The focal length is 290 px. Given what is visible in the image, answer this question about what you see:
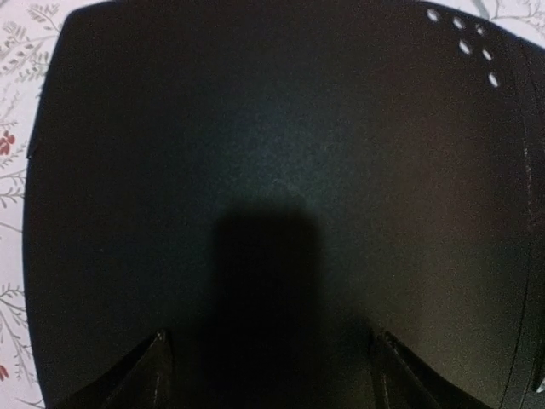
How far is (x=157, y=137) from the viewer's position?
0.334 ft

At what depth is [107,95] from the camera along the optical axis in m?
0.10

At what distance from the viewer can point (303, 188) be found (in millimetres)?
100

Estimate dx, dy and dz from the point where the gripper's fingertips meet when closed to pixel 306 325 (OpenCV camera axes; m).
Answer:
(0.013, -0.009, 0.003)

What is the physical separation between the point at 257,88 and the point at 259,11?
3.9cm

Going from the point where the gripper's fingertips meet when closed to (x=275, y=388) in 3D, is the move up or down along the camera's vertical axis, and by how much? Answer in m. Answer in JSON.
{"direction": "down", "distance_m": 0.018}

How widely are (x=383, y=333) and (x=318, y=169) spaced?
0.06 metres

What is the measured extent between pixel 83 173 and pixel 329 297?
0.351 ft

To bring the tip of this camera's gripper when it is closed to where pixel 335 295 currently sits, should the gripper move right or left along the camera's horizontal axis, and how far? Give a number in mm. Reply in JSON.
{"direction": "right", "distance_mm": 23}

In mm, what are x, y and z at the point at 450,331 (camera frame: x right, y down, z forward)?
(74, 53, 94)

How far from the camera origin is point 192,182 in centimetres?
10.0

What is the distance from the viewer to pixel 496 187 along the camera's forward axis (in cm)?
9.9

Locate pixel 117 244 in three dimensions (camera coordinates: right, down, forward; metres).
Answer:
(-0.058, 0.017, 0.099)

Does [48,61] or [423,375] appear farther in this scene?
[48,61]

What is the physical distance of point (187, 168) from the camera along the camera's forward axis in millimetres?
101

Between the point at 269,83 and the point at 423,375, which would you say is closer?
the point at 423,375

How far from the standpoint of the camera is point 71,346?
95 millimetres

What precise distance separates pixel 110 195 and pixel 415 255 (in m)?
0.12

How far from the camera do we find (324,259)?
98mm

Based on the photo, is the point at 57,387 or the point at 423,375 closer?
the point at 423,375

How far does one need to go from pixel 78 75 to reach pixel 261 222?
10.8cm

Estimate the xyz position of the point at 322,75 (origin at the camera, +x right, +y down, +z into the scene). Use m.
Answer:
(0.020, -0.048, 0.103)

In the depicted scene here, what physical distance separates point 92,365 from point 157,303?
0.158 ft

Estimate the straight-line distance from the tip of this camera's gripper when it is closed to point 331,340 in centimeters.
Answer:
2.2

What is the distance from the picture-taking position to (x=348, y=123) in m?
0.10
